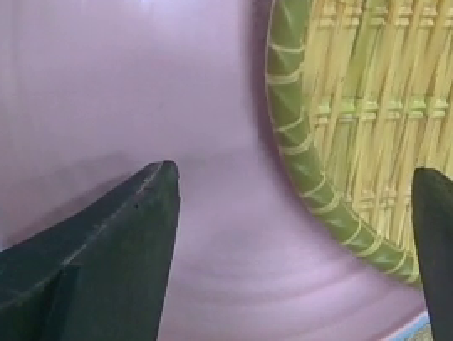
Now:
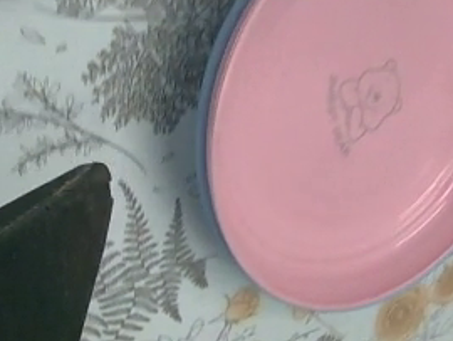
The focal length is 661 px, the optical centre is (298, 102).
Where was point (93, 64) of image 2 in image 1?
out of view
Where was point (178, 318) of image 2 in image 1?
out of view
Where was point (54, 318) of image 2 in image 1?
on the gripper
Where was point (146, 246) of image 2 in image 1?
out of view
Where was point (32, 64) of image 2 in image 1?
out of view
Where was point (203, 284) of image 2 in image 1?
out of view
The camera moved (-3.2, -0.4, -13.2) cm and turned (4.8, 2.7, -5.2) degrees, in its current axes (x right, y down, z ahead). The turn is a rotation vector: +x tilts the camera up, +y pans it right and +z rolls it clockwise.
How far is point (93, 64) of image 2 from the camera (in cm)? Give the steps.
In image 1: out of view, so can't triangulate
Estimated depth ≈ 25.1 cm
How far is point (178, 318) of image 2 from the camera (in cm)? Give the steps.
In image 1: out of view, so can't triangulate
Estimated depth ≈ 30.1 cm
